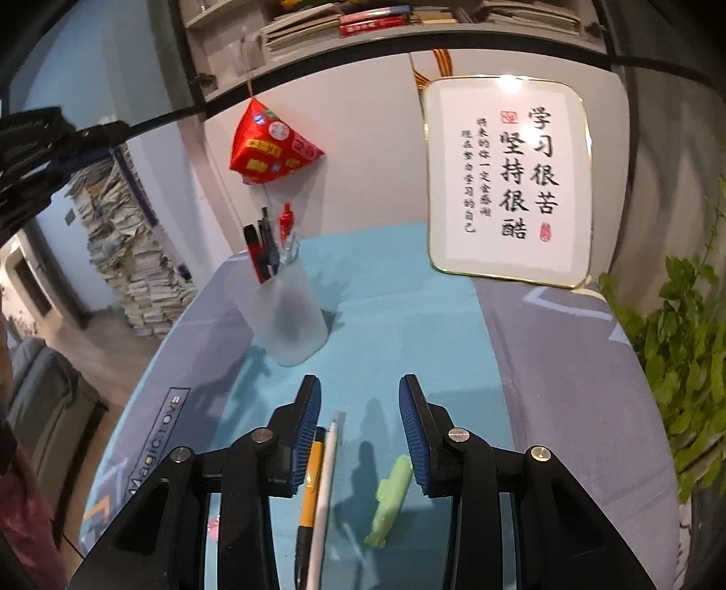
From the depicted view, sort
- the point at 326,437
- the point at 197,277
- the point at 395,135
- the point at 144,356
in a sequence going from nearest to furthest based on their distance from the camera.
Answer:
the point at 326,437
the point at 395,135
the point at 197,277
the point at 144,356

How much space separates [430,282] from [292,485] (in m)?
0.277

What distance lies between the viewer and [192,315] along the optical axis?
0.381 metres

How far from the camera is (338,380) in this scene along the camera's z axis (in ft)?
0.790

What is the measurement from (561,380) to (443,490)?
0.596 feet

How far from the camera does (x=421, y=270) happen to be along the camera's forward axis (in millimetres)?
333

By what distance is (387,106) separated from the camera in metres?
0.461

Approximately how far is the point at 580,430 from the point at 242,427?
27.9cm

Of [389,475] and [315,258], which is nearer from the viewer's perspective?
[389,475]

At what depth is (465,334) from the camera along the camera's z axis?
24.5 cm

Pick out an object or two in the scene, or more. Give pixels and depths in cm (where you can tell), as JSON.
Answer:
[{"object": "framed calligraphy board", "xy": [508, 177], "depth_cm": 24.5}, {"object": "white pen", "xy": [328, 468], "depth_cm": 17.5}, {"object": "orange pen", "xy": [310, 495], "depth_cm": 16.1}, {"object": "leafy plant", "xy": [690, 363]}]

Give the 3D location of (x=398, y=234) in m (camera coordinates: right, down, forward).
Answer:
(0.057, -0.116, 0.416)

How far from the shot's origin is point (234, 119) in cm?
50.1

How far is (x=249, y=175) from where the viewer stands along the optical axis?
1.568 feet

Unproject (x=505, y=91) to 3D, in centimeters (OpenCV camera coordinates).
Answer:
(16.0, -24.2, 20.8)

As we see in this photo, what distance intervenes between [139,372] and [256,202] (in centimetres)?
121.1

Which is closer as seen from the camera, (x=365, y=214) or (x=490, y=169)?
(x=490, y=169)

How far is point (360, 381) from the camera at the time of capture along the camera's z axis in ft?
0.772
